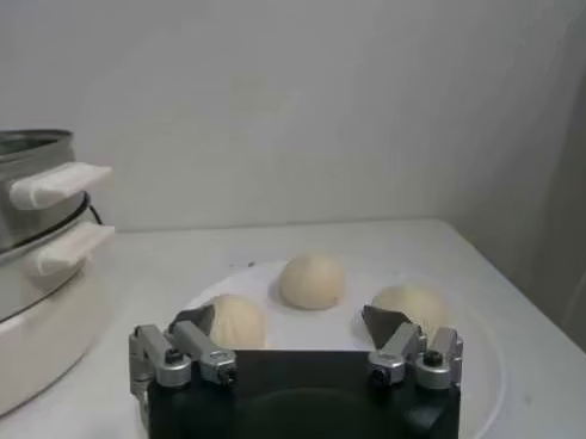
Judging from the image, how far is the buns at <312, 280> from the point at <530, 31> (inches)? Roughly is fine.
=> 21 inches
Is the point at <309, 26> set back farther from the camera than the point at <472, 292>?
=> yes
How much deeper does the point at <480, 227> sit in the image than the point at <125, 50> (inches)? Roughly is fine.
=> 5 inches
What's the spatial distance between the point at <309, 26> and the point at <585, 158> (inches)? Roughly is fine.
=> 21 inches
The buns at <312, 280> — depth (inches)? Roughly is fine.
=> 18 inches
depth from camera for the point at <530, 31>
In inches, please. Roughly is fine.
=> 24 inches
Given the point at <25, 269> and the point at <585, 158>, return the one closer to the camera.
=> the point at <25, 269>
